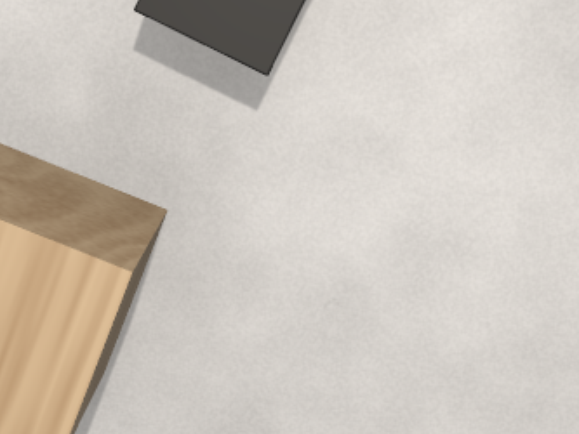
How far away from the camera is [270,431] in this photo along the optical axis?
19.2 centimetres

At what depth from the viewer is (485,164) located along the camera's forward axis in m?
0.177

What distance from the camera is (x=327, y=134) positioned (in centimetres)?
17.6

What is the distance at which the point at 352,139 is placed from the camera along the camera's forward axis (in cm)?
17.6

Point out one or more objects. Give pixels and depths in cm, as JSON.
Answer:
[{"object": "cube", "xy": [2, 299], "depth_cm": 14.5}]

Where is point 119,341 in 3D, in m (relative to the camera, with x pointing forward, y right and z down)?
(0.188, -0.035, 0.025)

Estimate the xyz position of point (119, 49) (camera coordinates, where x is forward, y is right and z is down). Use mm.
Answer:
(172, -33, -32)

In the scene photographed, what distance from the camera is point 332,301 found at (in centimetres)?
18.5

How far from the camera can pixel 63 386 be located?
0.149 meters

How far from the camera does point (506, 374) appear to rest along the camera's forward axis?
7.40 inches

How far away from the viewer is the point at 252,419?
0.192 meters
